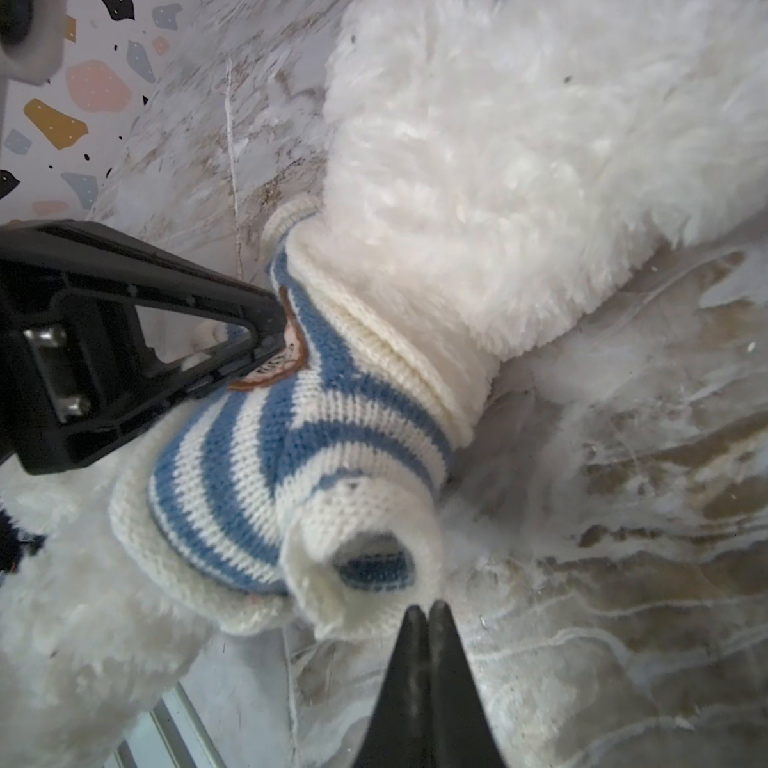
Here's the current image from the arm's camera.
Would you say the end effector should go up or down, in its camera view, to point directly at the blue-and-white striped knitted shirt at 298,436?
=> up
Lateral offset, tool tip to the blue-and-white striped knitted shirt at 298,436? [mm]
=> left: 28 mm
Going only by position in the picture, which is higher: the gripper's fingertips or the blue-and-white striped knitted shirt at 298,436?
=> the blue-and-white striped knitted shirt at 298,436
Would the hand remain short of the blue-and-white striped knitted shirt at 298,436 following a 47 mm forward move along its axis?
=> no
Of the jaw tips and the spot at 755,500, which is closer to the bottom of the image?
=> the jaw tips
